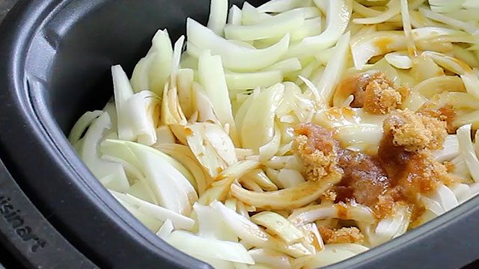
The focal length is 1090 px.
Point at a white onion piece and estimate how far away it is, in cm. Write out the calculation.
Location: (234, 50)
Opposite edges: (187, 36), (279, 59)
Span in pixels = √((279 - 187)² + (59 - 36)²) = 95 px
Physical span ≈ 5.9 cm
Distance = focal length × physical span / span in pixels = 1090 × 5.9 / 95 = 67.7 cm
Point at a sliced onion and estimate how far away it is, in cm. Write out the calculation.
Location: (287, 194)
Opposite edges: (233, 196), (340, 178)
Span in pixels = √((340 - 233)² + (196 - 178)²) = 109 px
Physical span ≈ 6.1 cm
Distance = focal length × physical span / span in pixels = 1090 × 6.1 / 109 = 61.0 cm
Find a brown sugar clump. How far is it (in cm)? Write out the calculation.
Location: (372, 93)
Opposite edges: (337, 87), (404, 98)
Span in pixels = √((404 - 337)² + (98 - 87)²) = 68 px
Physical span ≈ 4.0 cm
Distance = focal length × physical span / span in pixels = 1090 × 4.0 / 68 = 64.1 cm
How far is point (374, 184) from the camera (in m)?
0.606
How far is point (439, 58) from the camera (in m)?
0.680
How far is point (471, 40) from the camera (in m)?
0.690
